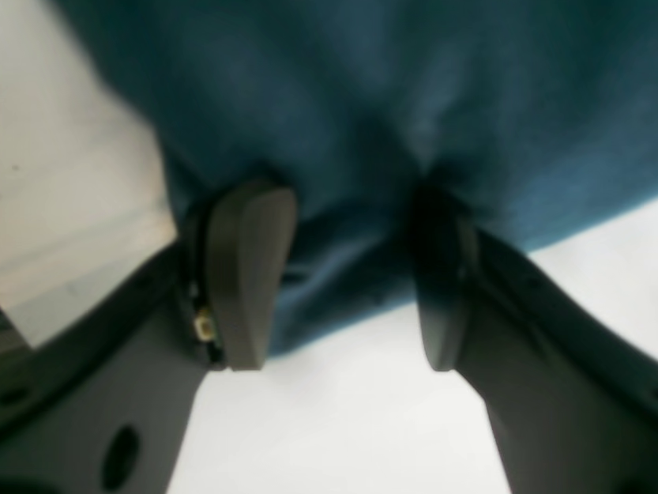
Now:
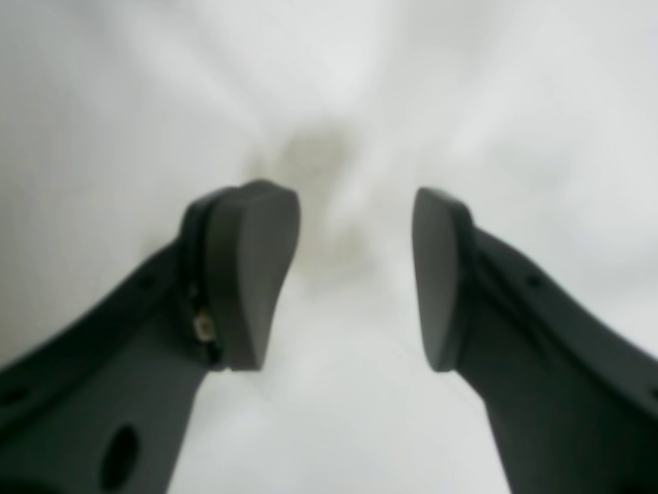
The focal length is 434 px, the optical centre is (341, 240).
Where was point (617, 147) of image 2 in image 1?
out of view
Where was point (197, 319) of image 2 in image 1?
on the gripper
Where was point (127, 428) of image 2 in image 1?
on the gripper
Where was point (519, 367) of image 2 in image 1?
on the gripper
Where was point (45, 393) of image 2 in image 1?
on the gripper
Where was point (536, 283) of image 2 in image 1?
on the gripper
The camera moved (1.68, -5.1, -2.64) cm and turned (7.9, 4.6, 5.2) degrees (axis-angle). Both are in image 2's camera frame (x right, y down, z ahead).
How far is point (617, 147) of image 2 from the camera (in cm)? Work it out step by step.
Match in image 1: out of view, so can't triangulate
Estimated depth ≈ 16.7 cm
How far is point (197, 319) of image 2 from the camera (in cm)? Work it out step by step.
Match in image 1: it moves with the camera, so can't triangulate
Estimated depth ≈ 8.6 cm
